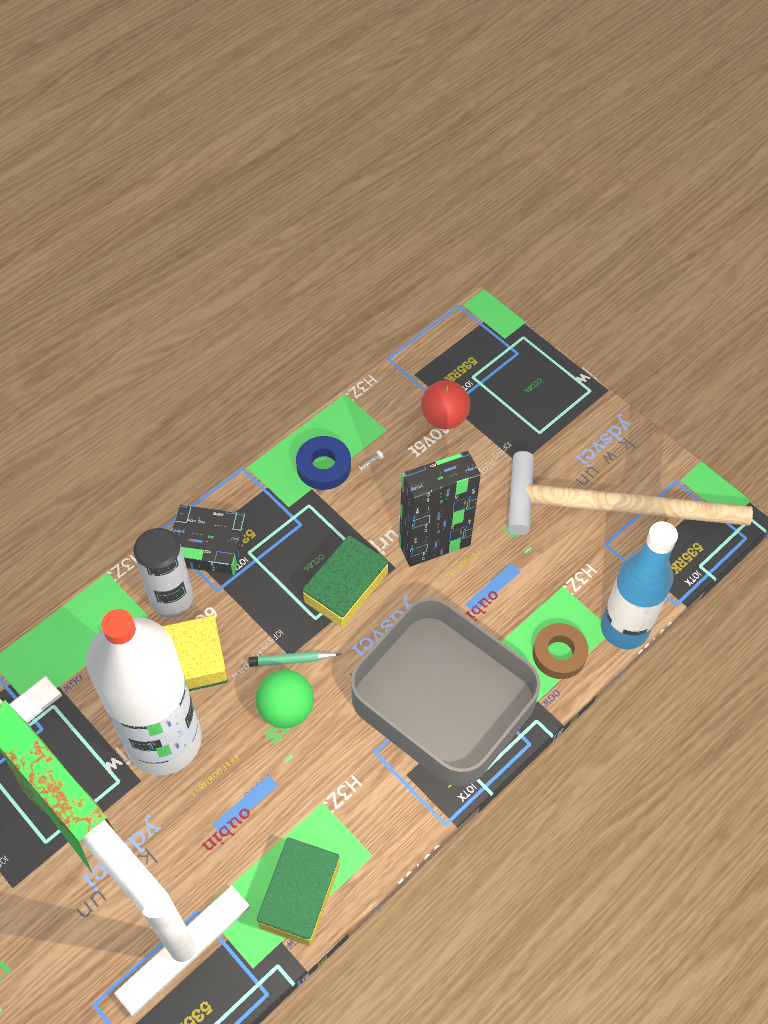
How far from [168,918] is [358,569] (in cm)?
50.5

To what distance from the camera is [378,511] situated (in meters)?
1.613

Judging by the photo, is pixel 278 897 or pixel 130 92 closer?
pixel 278 897

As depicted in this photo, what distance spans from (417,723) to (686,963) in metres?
0.943

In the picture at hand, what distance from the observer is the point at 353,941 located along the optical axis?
2.119 meters

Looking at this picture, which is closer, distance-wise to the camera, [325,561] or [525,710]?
[525,710]

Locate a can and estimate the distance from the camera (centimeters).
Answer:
[164,572], 143.2 centimeters

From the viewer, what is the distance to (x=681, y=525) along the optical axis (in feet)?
5.273

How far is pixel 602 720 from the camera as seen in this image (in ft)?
7.619

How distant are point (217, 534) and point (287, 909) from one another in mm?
469

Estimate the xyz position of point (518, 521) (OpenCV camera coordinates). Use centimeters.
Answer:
(16.8, 1.2, 157.7)

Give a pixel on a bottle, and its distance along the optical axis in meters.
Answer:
(640,589), 1.395 meters

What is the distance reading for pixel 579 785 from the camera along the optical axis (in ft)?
7.413

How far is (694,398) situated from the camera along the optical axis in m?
2.692

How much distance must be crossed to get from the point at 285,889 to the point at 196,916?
106 millimetres

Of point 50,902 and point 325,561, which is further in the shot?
point 325,561

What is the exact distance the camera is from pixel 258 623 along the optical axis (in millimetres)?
1531

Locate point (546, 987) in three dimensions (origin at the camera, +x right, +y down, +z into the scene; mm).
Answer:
(269, 787, 2085)

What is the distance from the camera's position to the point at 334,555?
1.541 m
